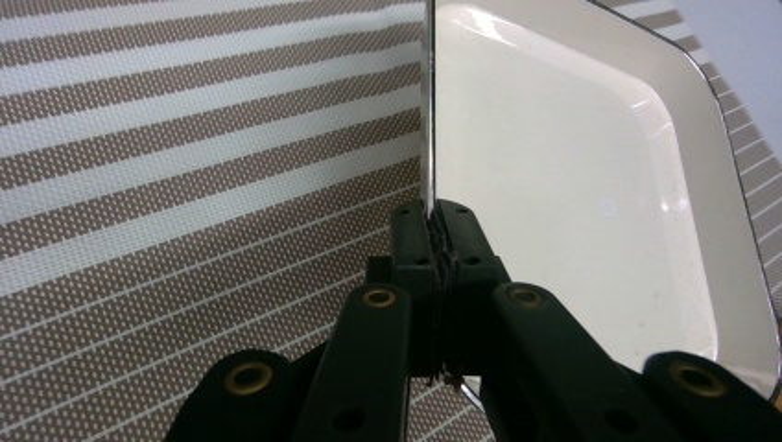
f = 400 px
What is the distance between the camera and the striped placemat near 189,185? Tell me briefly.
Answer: It's about 143mm away.
